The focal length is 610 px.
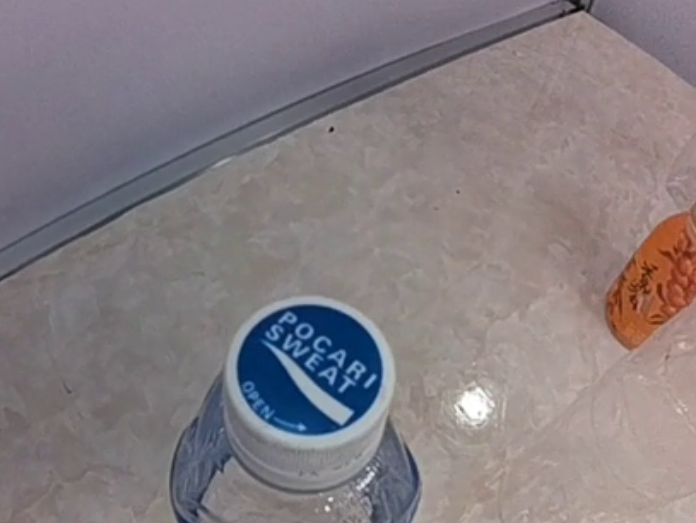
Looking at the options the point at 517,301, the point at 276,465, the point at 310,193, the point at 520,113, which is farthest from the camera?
the point at 520,113

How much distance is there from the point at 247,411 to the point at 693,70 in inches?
32.12

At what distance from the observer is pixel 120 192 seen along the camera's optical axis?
0.402 m

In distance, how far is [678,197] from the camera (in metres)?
0.487

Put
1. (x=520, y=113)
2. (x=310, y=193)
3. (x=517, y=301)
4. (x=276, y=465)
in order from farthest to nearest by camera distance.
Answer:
1. (x=520, y=113)
2. (x=310, y=193)
3. (x=517, y=301)
4. (x=276, y=465)

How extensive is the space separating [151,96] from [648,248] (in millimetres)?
336

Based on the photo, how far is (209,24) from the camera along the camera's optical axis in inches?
14.87

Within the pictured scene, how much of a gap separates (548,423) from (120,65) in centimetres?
33.9

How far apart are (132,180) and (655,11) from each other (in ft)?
2.266

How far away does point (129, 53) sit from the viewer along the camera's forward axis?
34.8 cm

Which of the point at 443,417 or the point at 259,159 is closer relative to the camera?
the point at 443,417

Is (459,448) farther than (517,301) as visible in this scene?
No

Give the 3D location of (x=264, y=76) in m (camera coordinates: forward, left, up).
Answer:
(0.451, 0.063, 0.144)

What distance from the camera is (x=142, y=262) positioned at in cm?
36.1

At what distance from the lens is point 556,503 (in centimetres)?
30.4

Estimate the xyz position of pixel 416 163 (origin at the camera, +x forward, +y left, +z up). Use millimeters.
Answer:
(454, -52, 74)

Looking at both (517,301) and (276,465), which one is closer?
(276,465)

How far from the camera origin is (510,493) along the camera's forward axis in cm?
30.5

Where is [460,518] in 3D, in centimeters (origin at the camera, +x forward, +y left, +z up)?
(29.3, -6.2, -13.3)

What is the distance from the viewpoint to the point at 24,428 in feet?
0.928

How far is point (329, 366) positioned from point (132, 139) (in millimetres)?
347

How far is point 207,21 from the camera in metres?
0.375

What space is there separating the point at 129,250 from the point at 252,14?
185 mm
